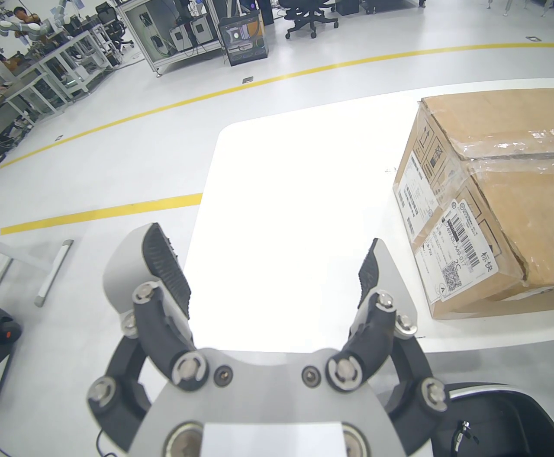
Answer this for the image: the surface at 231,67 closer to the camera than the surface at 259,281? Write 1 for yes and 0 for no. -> 0
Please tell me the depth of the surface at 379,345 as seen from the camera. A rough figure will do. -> roughly 7 cm
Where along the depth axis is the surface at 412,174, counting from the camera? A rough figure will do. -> roughly 31 cm
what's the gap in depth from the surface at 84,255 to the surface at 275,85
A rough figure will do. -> roughly 65 cm
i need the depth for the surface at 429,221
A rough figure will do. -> roughly 27 cm
